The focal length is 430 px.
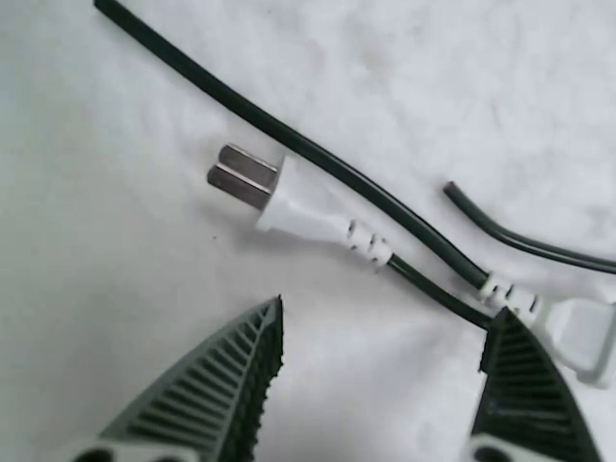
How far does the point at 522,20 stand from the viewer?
108 mm

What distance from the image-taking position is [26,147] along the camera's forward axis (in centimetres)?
13.1

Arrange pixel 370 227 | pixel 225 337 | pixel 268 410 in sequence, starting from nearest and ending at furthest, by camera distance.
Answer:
pixel 225 337 → pixel 370 227 → pixel 268 410

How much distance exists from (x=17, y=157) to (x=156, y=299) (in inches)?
2.36

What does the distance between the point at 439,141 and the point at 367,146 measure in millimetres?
19

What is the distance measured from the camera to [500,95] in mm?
113

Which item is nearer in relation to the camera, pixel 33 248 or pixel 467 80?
pixel 467 80

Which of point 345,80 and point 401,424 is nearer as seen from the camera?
point 345,80

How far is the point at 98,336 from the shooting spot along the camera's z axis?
0.481ft

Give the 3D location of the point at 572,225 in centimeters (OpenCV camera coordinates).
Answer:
(7.2, -0.2, 12.0)

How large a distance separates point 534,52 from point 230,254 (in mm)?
99

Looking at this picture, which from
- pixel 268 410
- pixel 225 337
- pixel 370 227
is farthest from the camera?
pixel 268 410

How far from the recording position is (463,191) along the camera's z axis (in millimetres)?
120

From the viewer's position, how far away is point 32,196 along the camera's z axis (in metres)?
0.135

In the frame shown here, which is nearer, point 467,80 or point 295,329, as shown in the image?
point 467,80

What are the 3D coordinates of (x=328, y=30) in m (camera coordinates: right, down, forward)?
(0.005, -0.053, 0.113)

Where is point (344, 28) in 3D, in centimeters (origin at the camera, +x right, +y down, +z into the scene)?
(0.9, -5.3, 11.3)

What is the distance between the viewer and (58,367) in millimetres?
152

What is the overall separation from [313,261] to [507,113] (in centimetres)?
6.7

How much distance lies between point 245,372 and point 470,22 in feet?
0.328

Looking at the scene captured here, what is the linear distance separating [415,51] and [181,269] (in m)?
0.092

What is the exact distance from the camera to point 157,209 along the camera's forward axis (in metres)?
0.132

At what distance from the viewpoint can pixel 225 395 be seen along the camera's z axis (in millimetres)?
89
